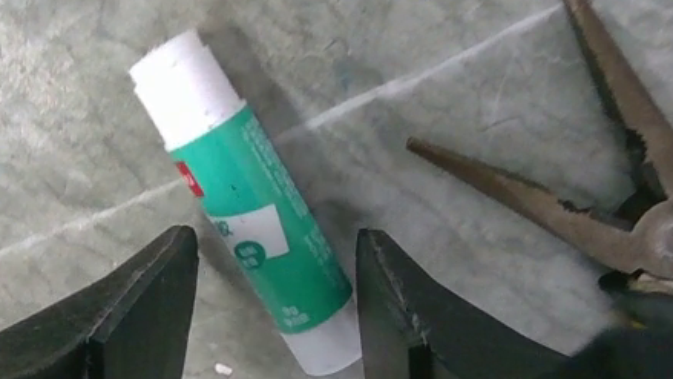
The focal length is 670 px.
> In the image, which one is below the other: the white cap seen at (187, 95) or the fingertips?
the fingertips
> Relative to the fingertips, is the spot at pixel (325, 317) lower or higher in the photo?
lower
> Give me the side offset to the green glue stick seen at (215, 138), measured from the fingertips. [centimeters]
1 cm left
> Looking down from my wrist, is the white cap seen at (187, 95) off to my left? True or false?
true
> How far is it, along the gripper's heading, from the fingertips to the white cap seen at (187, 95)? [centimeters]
1 cm
